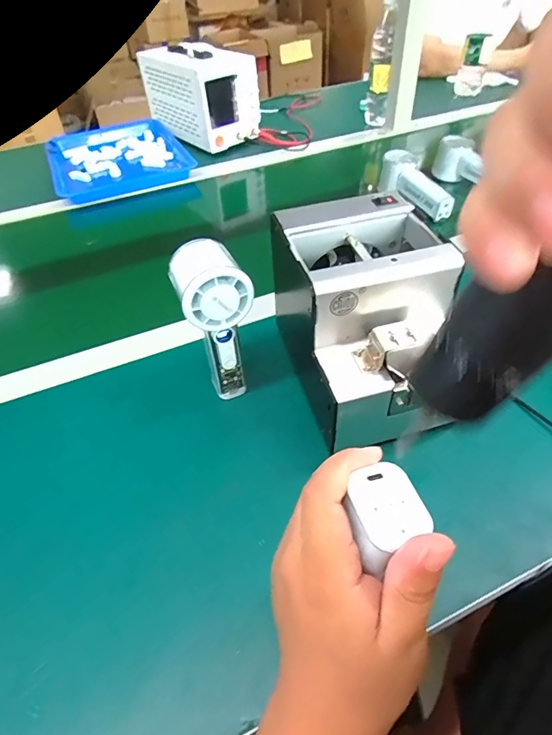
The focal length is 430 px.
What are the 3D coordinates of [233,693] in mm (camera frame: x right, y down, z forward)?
(-27, 210, 279)

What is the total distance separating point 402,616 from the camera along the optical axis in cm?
17.5

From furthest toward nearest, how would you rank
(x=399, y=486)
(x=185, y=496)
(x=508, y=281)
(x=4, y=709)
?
(x=185, y=496) > (x=4, y=709) > (x=399, y=486) > (x=508, y=281)

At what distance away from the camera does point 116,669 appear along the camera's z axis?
0.312 meters

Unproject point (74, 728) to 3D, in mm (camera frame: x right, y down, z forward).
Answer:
(-134, 239, 287)

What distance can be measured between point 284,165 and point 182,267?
721mm

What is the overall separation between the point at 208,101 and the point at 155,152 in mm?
162

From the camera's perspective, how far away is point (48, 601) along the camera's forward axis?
34.0cm

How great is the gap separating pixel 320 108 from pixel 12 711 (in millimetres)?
1347

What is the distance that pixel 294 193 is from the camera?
101.3 centimetres

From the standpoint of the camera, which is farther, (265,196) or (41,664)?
(265,196)

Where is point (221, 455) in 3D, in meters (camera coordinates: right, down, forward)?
(-0.053, 0.086, 0.420)

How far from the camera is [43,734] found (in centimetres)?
28.2

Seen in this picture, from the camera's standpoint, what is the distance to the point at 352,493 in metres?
0.195

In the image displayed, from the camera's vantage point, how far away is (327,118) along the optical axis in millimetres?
1200

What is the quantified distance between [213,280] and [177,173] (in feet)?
2.065

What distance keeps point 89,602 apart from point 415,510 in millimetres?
286

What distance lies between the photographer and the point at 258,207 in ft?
3.406

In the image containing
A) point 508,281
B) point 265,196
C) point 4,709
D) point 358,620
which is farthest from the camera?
point 265,196

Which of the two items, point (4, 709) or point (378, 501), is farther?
point (4, 709)

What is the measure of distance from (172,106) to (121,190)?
271mm

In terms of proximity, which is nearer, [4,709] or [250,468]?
[4,709]

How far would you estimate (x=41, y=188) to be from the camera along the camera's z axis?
3.405ft
